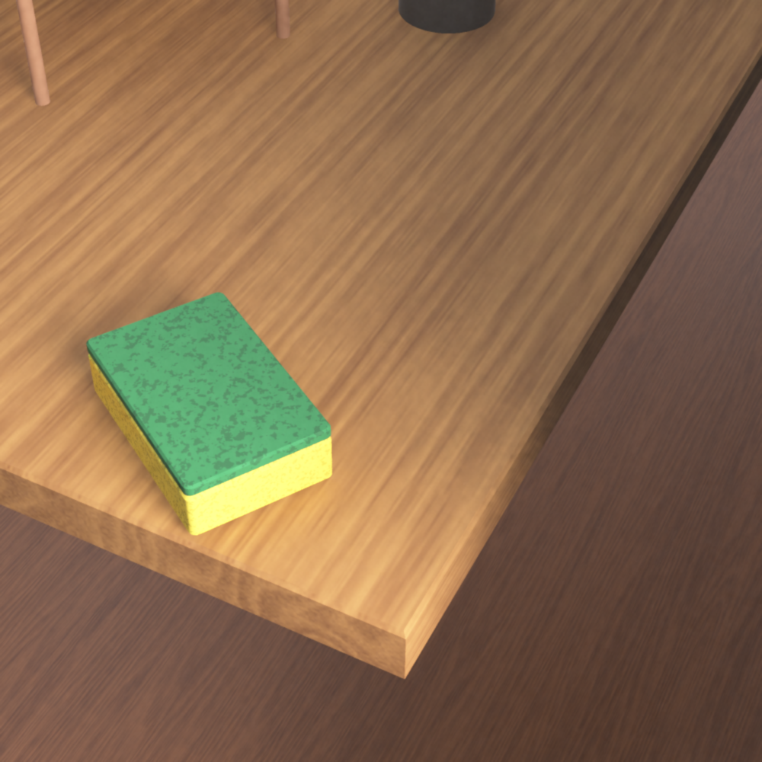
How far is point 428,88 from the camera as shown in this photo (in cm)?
80.7

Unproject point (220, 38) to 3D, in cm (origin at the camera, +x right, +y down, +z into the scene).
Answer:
(-9.6, -20.6, 84.6)

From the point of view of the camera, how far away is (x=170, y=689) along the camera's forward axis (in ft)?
4.83

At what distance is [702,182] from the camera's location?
213.1 cm

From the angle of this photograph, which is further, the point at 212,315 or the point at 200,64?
the point at 200,64

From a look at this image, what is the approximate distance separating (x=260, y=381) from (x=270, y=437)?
3.3cm

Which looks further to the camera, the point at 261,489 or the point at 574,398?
the point at 574,398

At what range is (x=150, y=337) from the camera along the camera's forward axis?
0.61 m

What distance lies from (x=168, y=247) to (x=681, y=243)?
1.43 metres

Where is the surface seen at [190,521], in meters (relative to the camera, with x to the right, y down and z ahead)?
(-0.075, 0.056, 0.558)

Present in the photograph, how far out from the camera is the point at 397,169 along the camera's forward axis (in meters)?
0.75

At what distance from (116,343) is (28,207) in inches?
6.11

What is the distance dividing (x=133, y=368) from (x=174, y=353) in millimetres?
19

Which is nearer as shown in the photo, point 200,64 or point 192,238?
point 192,238

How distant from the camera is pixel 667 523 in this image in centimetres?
164.0

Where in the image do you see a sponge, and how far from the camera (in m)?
[209, 411], 0.574 m

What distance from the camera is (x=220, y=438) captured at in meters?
0.56

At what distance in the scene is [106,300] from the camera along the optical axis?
2.199 feet
